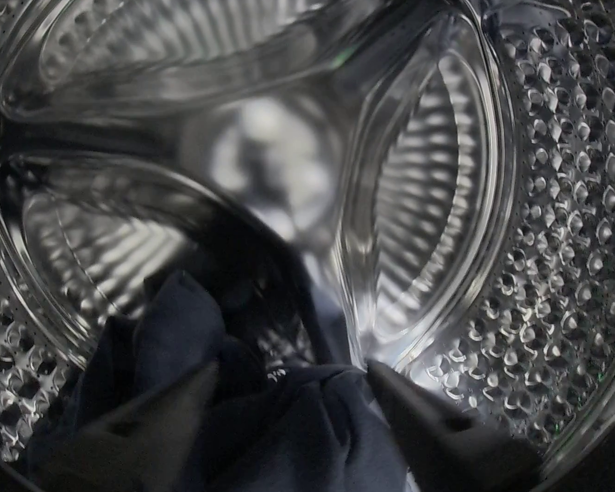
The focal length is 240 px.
range offset the point at x=91, y=251 behind the point at x=85, y=157: 0.021 m.
measured depth of the point at x=230, y=120: 0.132 m.
range the point at x=85, y=157 to the point at x=230, y=120: 0.109 m.
the point at x=72, y=205 or the point at x=395, y=326 farther away: The point at x=395, y=326.
camera-to-point at x=127, y=177 distance: 0.132 m.
range to the point at x=122, y=141: 0.121 m.
